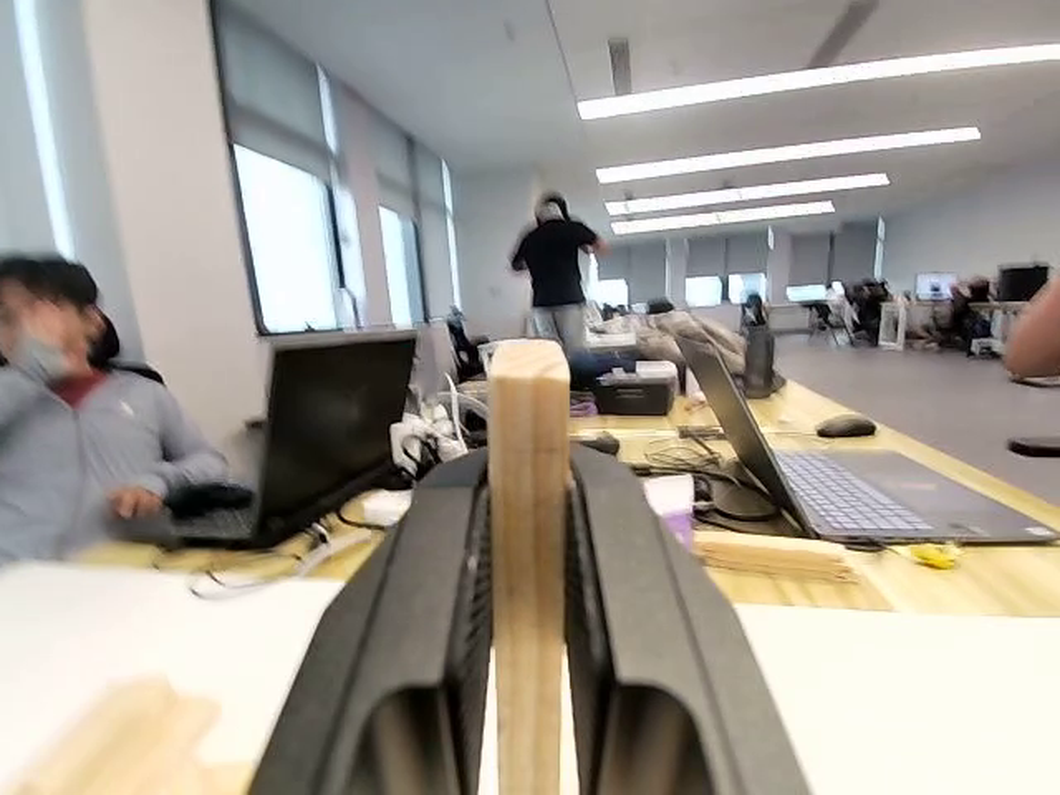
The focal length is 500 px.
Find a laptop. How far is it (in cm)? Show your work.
Position in the image: (337, 393)
Edge pixels: (253, 547), (373, 333)
Span in the image = √((373 − 253)² + (547 − 333)²) = 245 px
Actual span ≈ 32.1 cm
Depth = focal length × actual span / span in the image = 500 × 32.1 / 245 = 65.5 cm
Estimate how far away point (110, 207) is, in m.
1.391
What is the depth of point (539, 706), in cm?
9.2
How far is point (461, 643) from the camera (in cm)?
5.7
